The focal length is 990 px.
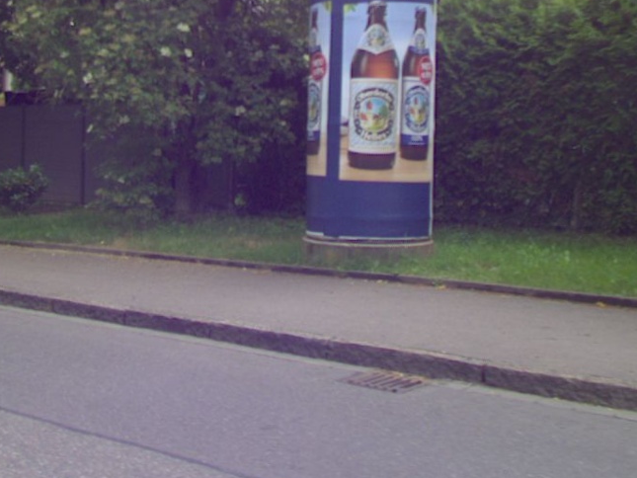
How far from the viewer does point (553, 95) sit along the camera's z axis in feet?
41.0

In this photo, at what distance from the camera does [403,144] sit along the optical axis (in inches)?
411

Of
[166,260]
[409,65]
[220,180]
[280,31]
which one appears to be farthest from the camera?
[220,180]

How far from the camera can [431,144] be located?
10727mm

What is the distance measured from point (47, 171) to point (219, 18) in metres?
5.97

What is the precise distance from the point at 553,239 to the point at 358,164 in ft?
10.9

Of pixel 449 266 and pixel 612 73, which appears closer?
pixel 449 266

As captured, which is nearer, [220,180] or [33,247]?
[33,247]

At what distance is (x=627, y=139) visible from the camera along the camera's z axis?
12.2 m

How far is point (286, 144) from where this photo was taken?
14.0 m

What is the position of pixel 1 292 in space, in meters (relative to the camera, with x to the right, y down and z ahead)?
(-3.16, 0.53, 9.67)

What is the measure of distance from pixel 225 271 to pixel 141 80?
275 centimetres

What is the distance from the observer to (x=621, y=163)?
12.2 meters

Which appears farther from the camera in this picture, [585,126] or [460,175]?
[460,175]

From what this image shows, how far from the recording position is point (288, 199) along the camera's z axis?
1548cm

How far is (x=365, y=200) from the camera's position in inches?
410

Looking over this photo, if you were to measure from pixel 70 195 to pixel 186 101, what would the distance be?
4.59m

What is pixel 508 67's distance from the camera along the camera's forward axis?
502 inches

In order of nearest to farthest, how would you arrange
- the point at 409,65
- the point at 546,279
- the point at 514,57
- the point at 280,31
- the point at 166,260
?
the point at 546,279
the point at 409,65
the point at 166,260
the point at 514,57
the point at 280,31

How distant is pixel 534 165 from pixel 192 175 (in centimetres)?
496

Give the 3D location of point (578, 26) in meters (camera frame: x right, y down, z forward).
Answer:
(3.11, -2.51, 12.10)

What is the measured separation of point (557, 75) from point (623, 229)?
196cm

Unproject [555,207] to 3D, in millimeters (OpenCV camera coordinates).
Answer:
(2986, -402, 12948)
